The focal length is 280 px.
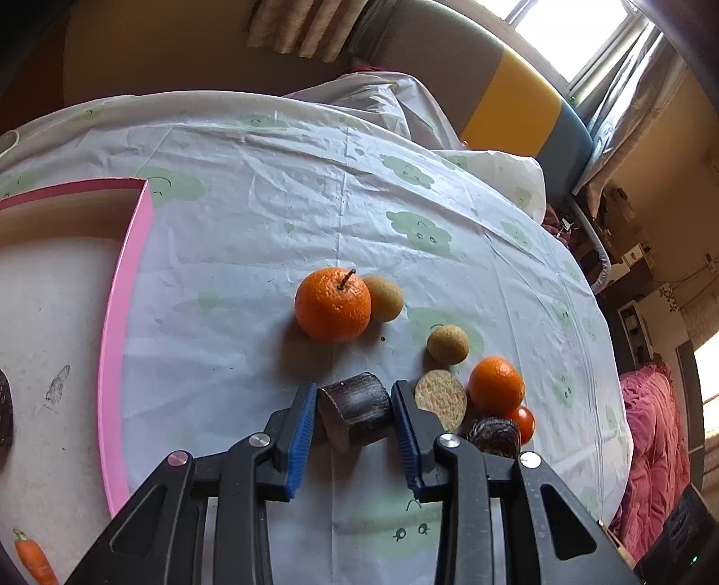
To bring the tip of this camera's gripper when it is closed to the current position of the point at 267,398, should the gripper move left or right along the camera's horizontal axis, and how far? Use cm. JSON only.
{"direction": "left", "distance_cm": 4.0}

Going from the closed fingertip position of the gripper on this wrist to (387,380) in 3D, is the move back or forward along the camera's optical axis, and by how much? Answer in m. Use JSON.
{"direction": "forward", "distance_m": 0.021}

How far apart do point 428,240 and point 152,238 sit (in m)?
0.207

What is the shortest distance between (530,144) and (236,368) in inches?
48.67

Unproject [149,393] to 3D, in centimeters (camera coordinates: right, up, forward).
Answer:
(-9.3, -3.6, 9.7)

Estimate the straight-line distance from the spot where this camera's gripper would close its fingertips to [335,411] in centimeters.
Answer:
2.6

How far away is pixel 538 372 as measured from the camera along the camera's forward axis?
213 mm

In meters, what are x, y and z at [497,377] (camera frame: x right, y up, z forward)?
(0.086, -0.038, 0.147)

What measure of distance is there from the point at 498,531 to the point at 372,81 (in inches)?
28.58

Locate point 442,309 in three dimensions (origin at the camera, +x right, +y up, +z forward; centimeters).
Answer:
(6.5, 0.4, 19.4)

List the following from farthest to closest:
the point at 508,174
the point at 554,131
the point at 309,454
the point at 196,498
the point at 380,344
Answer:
the point at 554,131 > the point at 508,174 > the point at 380,344 > the point at 309,454 > the point at 196,498

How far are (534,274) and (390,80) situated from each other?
523 millimetres

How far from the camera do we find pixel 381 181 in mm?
236

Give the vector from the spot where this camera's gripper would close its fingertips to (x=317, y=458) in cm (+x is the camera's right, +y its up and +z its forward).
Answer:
(-1.7, -3.3, -1.5)

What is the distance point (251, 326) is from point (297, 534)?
105 millimetres

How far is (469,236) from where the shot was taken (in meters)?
0.257

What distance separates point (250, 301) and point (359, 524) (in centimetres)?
12.8

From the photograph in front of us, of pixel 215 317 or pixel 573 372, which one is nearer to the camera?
pixel 215 317

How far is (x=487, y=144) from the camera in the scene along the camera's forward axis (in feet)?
2.605

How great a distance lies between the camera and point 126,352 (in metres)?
0.099

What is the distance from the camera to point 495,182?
0.462 m

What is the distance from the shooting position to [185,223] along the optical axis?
0.465 feet

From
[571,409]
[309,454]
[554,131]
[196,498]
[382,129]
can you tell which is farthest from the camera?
[554,131]

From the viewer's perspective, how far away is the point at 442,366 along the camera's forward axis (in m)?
0.171

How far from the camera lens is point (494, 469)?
2.56 inches

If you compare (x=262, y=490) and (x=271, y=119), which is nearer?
(x=262, y=490)

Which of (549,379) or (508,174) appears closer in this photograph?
(549,379)
